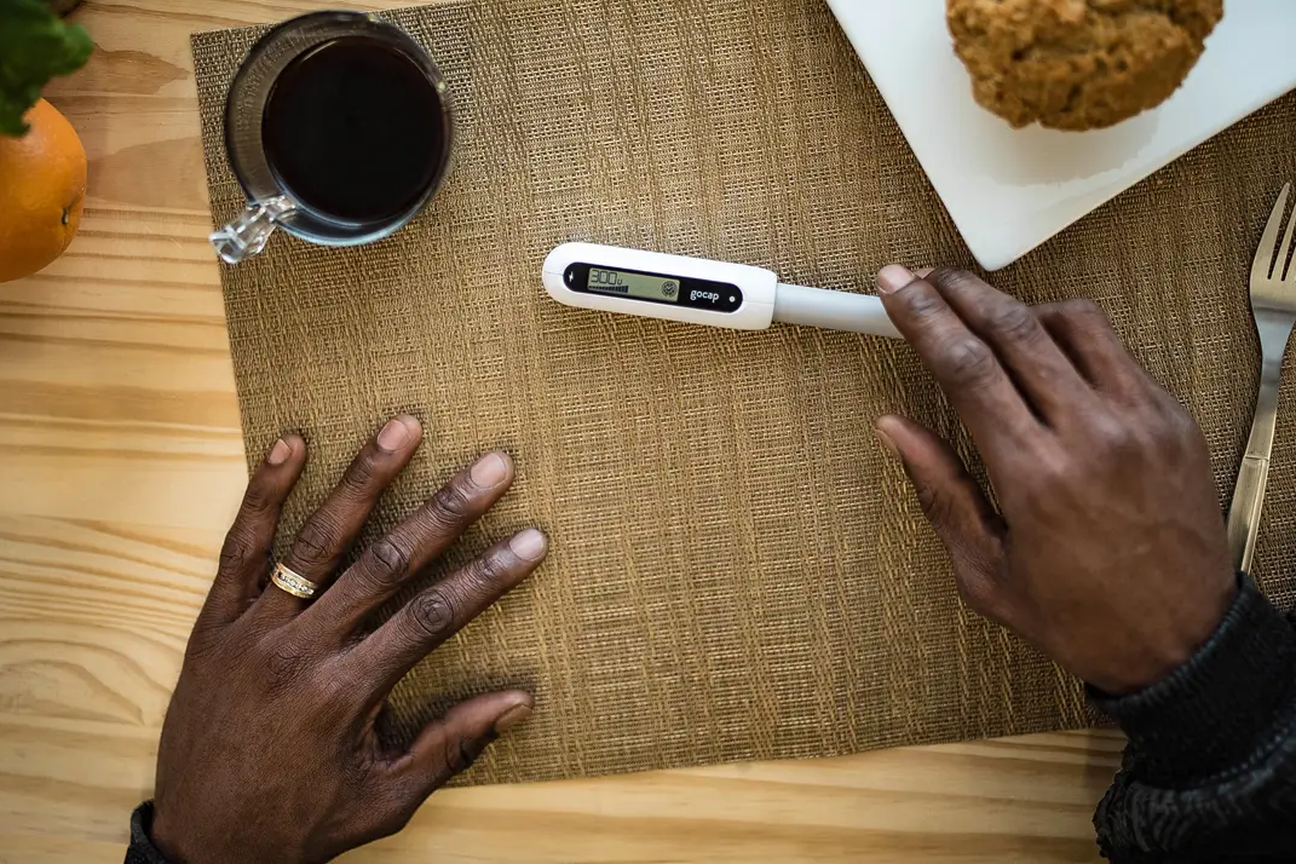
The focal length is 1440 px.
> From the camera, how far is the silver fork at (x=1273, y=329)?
The depth is 57.4 cm.
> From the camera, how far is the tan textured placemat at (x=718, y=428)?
The depth is 58.7 cm.
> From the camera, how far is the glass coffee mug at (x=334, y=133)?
The depth is 54.7 cm.
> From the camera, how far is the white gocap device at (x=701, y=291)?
The depth is 55.8 cm.
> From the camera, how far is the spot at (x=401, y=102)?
The depth is 54.7 cm.
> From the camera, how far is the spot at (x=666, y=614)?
The depth is 58.8 cm.
